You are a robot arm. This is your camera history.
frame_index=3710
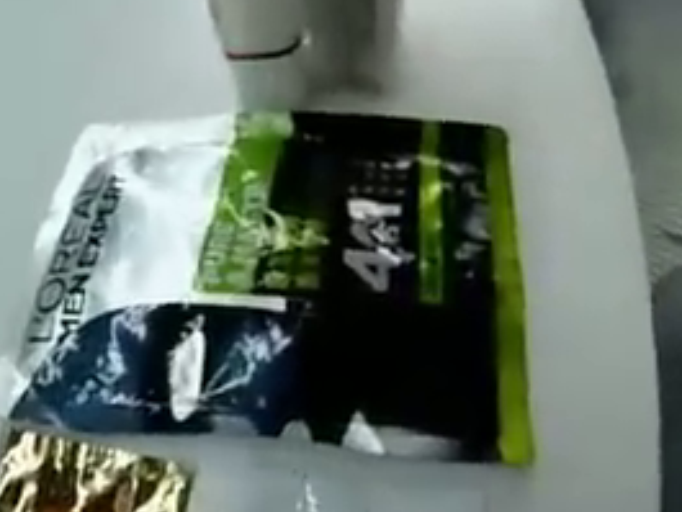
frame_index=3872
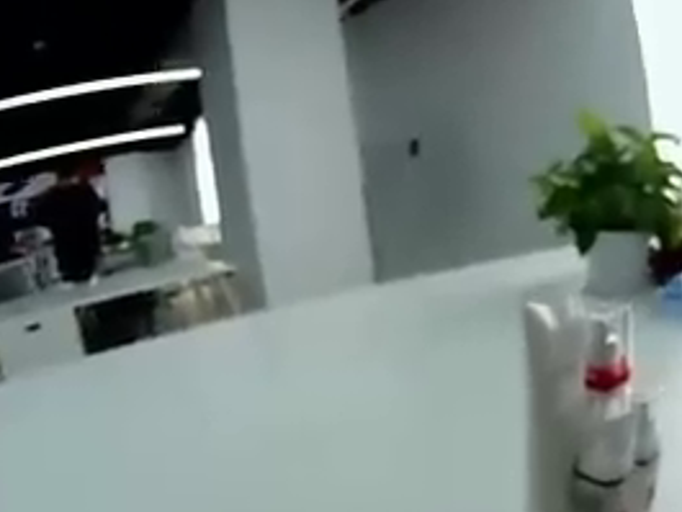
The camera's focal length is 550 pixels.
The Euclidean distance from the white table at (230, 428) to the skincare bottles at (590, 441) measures 45 cm.
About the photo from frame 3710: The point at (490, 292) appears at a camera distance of 15 cm.
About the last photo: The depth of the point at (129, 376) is 89 cm.
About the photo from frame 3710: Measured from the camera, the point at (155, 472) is 13 cm away.
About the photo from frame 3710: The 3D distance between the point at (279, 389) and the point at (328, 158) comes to 8 cm.
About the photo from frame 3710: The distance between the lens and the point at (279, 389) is 14 cm.
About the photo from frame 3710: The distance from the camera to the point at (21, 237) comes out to 17 cm.
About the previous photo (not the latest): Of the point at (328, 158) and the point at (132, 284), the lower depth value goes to the point at (132, 284).
